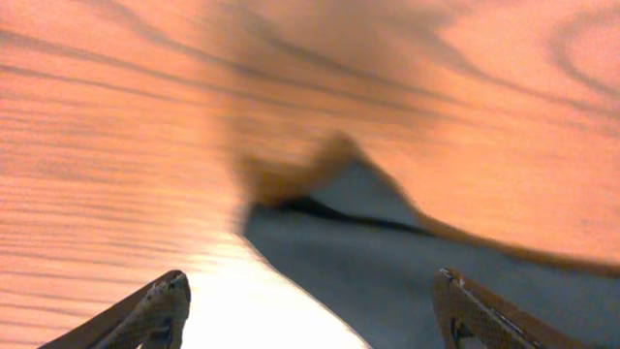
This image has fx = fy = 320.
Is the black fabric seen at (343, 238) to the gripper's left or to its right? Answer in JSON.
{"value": "right"}
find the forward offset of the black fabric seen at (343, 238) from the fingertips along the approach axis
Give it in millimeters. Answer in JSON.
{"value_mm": 87}
